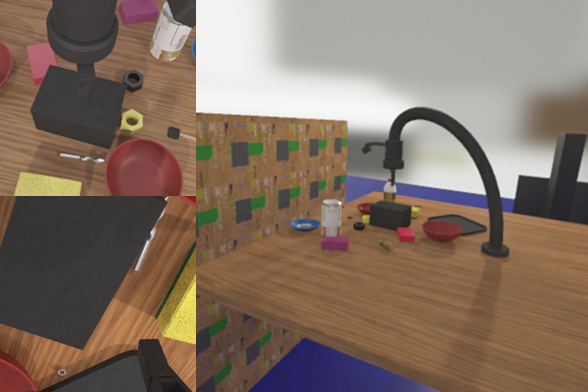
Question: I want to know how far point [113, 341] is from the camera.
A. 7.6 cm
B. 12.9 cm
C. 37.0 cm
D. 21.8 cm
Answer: C.

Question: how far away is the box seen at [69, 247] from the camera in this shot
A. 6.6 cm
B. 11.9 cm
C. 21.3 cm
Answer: C.

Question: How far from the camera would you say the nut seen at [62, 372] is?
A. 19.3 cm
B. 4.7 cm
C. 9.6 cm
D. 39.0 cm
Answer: D.

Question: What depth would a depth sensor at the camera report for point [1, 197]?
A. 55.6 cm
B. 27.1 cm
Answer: B.

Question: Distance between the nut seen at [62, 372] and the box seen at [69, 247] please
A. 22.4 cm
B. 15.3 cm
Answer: A.

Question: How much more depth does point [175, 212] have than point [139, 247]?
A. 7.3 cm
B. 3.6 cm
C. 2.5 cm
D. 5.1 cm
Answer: A.

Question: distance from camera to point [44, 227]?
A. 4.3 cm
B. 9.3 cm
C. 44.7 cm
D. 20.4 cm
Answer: D.

